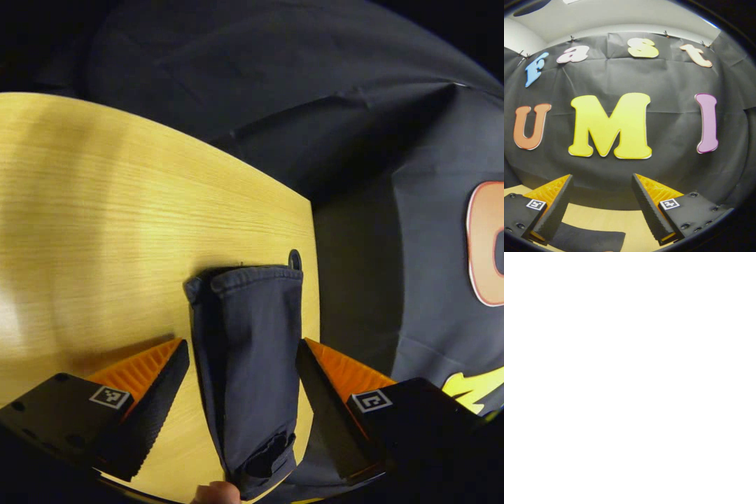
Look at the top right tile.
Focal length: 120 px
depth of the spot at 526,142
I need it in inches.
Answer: 17.7 inches
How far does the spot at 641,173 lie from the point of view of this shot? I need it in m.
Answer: 0.450 meters
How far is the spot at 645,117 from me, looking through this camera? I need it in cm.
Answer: 48.5 centimeters
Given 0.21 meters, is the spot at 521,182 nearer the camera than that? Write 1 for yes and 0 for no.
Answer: 0
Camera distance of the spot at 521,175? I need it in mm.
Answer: 415 millimeters
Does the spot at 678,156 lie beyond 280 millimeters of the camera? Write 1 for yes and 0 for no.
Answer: 1
